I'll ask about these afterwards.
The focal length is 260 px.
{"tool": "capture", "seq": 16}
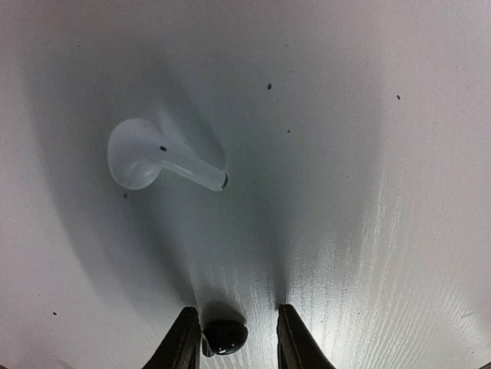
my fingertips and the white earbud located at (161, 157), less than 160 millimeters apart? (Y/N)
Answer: Y
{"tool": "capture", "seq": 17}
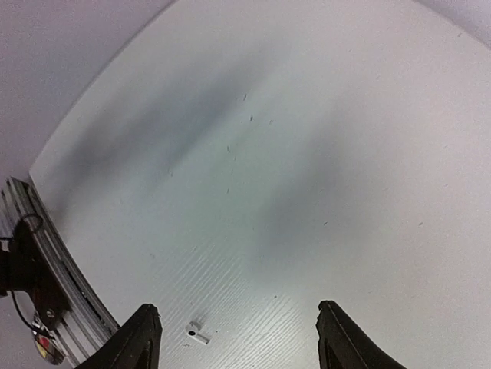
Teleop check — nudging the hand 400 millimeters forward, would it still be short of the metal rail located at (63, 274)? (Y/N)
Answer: N
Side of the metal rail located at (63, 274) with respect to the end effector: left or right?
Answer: Looks like left.
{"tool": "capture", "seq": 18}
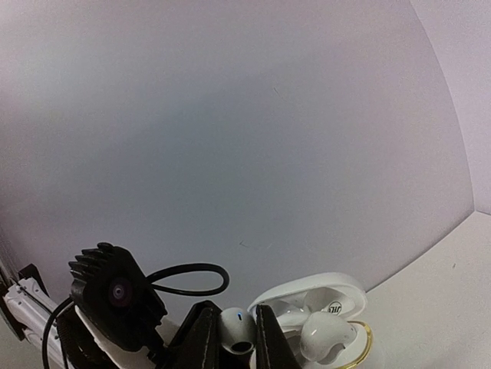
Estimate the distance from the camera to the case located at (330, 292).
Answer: Its depth is about 92 millimeters.
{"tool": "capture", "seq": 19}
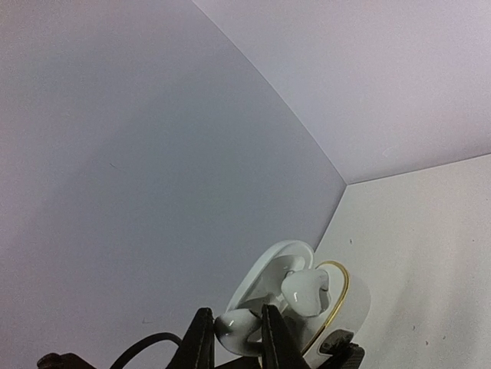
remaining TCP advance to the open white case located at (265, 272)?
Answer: The open white case located at (265, 272): 16 millimeters.
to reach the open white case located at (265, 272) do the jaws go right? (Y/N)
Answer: Y
